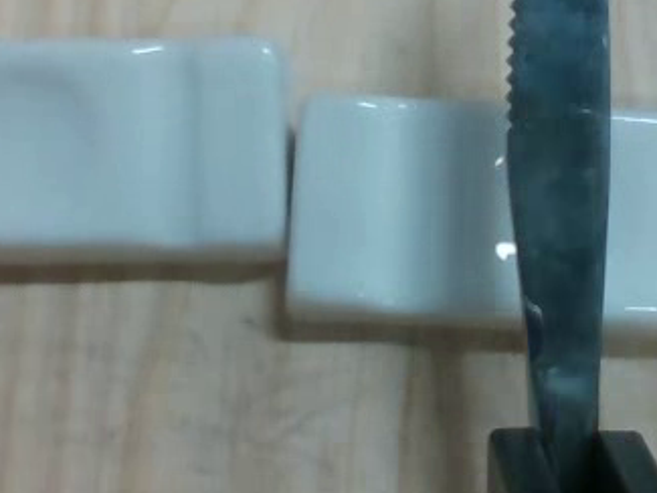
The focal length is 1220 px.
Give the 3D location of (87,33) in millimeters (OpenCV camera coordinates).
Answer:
(-54, -48, 281)

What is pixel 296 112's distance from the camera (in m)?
0.27

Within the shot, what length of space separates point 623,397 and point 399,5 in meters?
0.10

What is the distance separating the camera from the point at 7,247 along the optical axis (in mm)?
255

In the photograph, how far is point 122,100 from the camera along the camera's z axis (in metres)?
0.25

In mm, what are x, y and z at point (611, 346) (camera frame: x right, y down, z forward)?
(60, 21, 257)

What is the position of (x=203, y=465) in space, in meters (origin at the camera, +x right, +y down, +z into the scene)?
(-0.026, 0.046, 0.256)

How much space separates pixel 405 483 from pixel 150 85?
0.322 ft

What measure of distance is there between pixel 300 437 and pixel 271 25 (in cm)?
9.4

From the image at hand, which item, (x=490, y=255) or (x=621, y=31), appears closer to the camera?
(x=490, y=255)

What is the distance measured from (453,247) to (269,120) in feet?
0.15

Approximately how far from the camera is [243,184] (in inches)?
9.91

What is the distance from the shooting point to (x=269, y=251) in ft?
0.83

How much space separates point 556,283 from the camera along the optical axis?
0.18 m

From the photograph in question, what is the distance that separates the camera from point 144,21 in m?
0.28

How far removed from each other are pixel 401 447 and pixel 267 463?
2.8cm

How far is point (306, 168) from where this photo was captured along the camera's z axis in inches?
9.88

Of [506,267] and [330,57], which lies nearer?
[506,267]

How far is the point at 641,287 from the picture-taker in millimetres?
244
